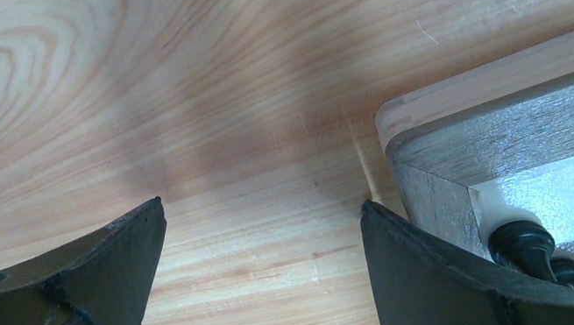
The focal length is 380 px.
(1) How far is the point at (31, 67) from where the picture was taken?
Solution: 126 millimeters.
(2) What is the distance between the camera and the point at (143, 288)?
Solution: 120 millimeters.
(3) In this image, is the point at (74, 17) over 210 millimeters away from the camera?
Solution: No.
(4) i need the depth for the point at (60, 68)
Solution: 126 millimeters.
